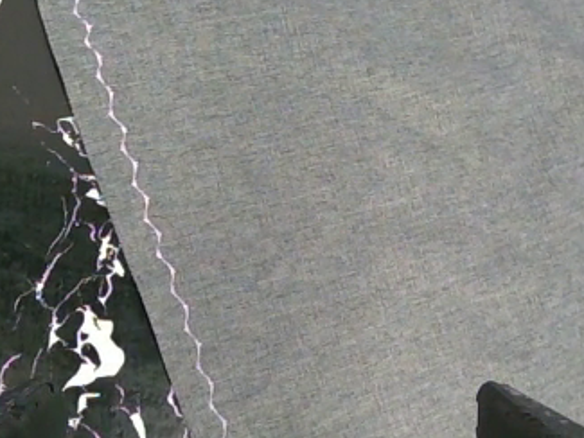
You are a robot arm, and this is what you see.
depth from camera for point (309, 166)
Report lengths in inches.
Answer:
About 17.1 in
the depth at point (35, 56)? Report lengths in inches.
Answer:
About 15.7 in
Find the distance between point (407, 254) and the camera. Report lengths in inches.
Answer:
About 17.4 in
